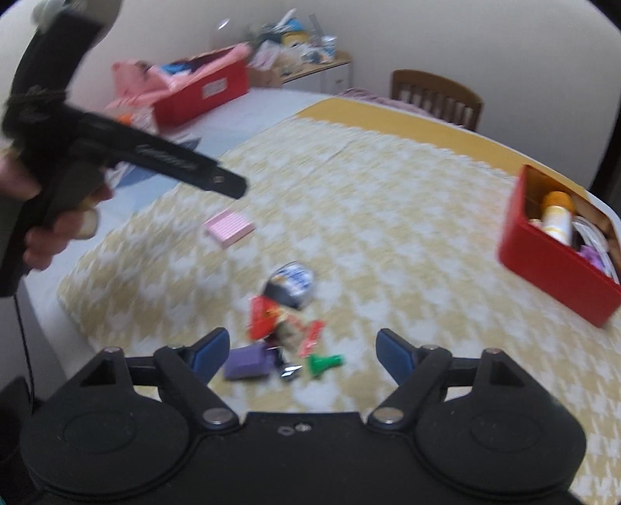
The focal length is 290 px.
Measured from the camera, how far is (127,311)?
0.240 meters

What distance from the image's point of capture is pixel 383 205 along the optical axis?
0.340 metres

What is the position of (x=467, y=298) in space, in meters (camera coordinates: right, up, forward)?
(0.156, -0.032, 0.245)

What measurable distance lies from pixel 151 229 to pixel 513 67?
4.515 feet

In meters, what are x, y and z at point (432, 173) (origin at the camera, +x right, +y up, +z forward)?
(0.195, 0.141, 0.396)

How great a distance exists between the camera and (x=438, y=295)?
24.9 cm

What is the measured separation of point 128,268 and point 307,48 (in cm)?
114.1

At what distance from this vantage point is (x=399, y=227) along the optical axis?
1.027 feet

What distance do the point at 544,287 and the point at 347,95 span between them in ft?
3.444

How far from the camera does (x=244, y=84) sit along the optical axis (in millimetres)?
702

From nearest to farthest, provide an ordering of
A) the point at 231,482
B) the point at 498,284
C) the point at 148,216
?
the point at 231,482, the point at 498,284, the point at 148,216

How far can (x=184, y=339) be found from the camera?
223 millimetres

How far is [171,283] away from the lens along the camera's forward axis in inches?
10.40

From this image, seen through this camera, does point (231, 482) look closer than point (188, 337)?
Yes

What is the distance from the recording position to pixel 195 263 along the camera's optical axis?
28.1 cm

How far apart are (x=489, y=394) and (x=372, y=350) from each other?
0.535 feet

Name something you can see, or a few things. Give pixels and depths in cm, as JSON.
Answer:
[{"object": "red box", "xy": [551, 272], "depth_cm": 22.6}, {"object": "purple block", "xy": [246, 363], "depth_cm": 19.1}, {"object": "round blue-and-white tin", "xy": [291, 283], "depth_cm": 24.1}]

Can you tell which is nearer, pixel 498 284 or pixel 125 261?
pixel 498 284
